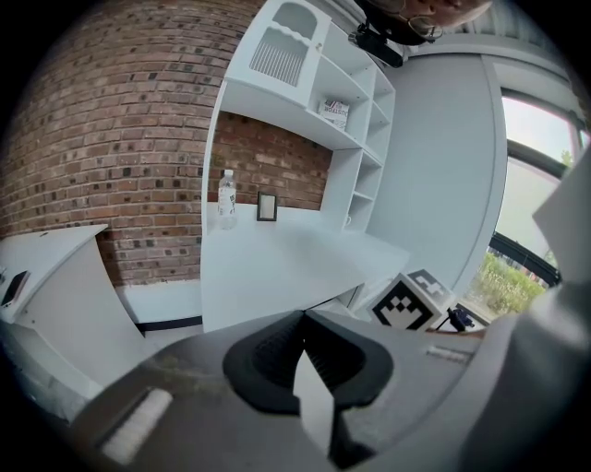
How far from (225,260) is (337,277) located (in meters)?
0.293

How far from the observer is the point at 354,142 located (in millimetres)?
595

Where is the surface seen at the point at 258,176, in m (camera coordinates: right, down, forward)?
(-0.222, -0.341, 0.706)

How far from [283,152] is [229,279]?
2.443ft

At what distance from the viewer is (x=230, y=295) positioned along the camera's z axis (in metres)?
0.225

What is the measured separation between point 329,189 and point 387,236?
2.117ft

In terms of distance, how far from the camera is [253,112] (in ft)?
1.491

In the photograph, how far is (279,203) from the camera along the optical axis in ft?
2.759

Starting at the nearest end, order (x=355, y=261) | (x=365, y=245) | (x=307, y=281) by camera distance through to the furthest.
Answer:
(x=307, y=281) → (x=355, y=261) → (x=365, y=245)

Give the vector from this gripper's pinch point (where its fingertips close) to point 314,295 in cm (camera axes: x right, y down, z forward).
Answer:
(2.4, 6.4, 16.5)

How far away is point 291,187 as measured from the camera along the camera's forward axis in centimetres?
84.2

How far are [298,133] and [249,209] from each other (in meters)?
0.489

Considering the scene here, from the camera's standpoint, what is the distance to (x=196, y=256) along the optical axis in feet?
2.214

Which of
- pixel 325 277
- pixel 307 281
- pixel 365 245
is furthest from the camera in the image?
pixel 365 245

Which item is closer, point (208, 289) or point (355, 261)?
point (208, 289)

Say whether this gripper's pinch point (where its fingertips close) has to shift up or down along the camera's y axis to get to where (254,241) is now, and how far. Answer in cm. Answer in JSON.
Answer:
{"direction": "up", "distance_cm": 4.5}

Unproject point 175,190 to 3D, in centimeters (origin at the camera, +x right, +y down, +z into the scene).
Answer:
(-57.5, -22.7, 50.7)

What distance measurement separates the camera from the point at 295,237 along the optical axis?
58.6 centimetres

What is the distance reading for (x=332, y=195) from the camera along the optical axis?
84.0 centimetres

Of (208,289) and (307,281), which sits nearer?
(208,289)

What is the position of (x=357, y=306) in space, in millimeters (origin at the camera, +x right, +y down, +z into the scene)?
(208, 240, 441)

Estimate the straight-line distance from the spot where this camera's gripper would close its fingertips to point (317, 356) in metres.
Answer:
0.043

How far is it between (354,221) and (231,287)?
37.79 inches

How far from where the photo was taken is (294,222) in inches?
32.08

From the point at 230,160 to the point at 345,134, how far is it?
0.570m

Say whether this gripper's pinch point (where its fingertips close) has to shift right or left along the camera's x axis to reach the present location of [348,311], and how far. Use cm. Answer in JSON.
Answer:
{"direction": "right", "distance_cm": 14.6}

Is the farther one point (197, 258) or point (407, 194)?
point (407, 194)
